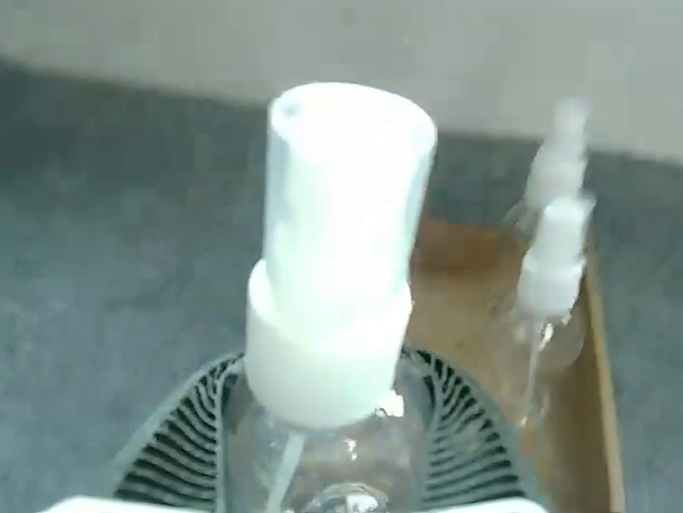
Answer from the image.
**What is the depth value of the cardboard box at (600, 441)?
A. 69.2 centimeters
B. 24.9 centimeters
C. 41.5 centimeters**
B. 24.9 centimeters

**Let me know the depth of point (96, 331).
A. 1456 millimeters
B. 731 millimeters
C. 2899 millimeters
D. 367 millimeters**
D. 367 millimeters

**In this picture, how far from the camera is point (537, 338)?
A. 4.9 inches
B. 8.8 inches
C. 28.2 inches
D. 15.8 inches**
B. 8.8 inches

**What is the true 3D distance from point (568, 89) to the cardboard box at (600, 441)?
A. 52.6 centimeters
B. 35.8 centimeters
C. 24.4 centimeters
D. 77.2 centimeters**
C. 24.4 centimeters

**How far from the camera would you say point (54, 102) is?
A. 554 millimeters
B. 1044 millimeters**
A. 554 millimeters

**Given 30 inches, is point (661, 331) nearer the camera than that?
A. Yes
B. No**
A. Yes

